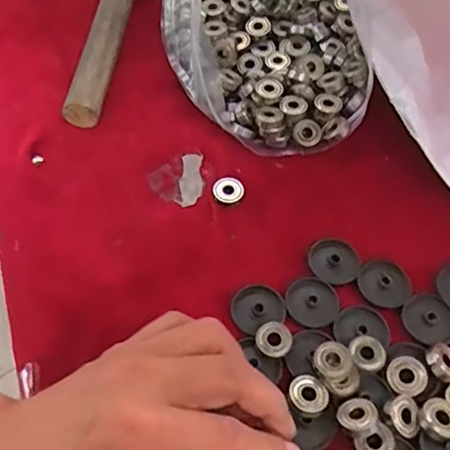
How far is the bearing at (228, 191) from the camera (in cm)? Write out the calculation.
Opposite edges: (212, 191), (244, 191)
Real span ≈ 2.4 cm
Apparent span = 244 - 212 = 32 px
Focal length ≈ 560 px
Depth = focal length · real span / apparent span = 560 · 2.4 / 32 = 42.0 cm
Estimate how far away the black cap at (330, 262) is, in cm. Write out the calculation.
Opposite edges: (307, 262), (360, 262)
Real span ≈ 3.5 cm
Apparent span = 360 - 307 = 53 px
Depth = focal length · real span / apparent span = 560 · 3.5 / 53 = 37.0 cm
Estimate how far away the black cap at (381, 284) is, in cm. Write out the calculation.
Opposite edges: (357, 284), (411, 284)
Real span ≈ 3.5 cm
Apparent span = 411 - 357 = 54 px
Depth = focal length · real span / apparent span = 560 · 3.5 / 54 = 36.3 cm
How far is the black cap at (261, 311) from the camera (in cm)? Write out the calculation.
Opposite edges: (230, 310), (286, 310)
Real span ≈ 3.5 cm
Apparent span = 286 - 230 = 56 px
Depth = focal length · real span / apparent span = 560 · 3.5 / 56 = 35.0 cm
